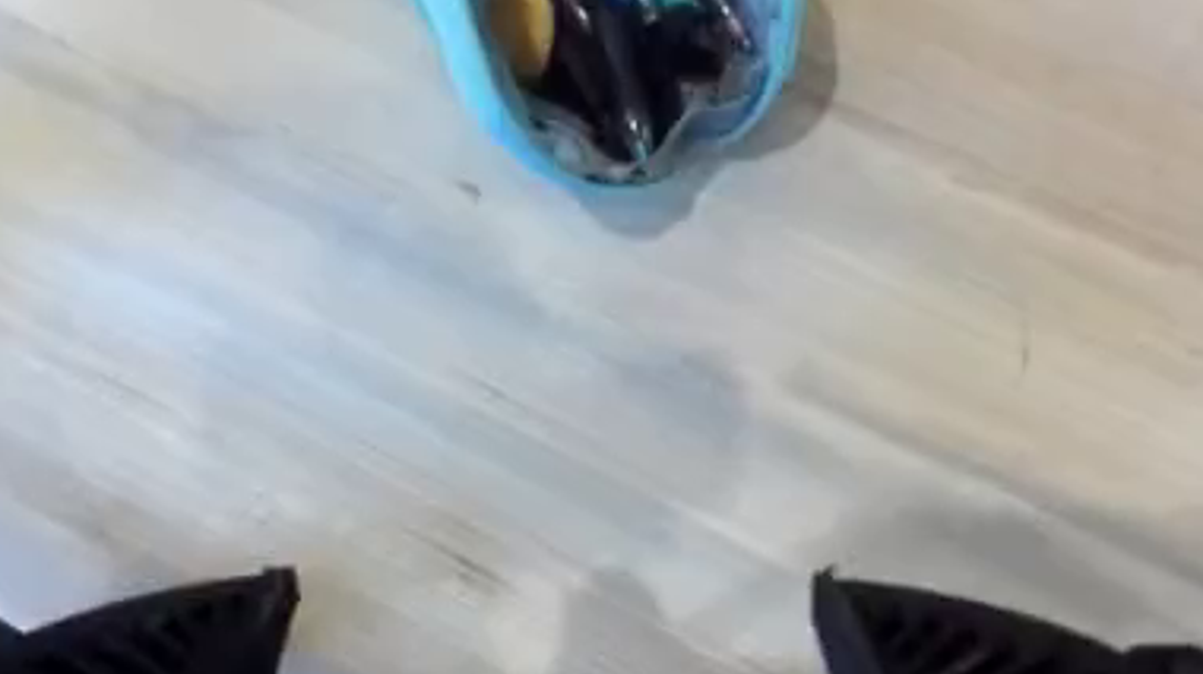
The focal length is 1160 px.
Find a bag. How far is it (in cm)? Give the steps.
Position in the image: (501, 87)
Endpoints: (454, 83), (786, 83)
Size in pixels = 786 - 454 = 332 px
True size ≈ 10.1 cm
Depth = focal length × true size / size in pixels = 1160 × 10.1 / 332 = 35.3 cm
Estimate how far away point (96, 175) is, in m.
0.458
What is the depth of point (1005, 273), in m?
0.388
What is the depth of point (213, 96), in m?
0.447
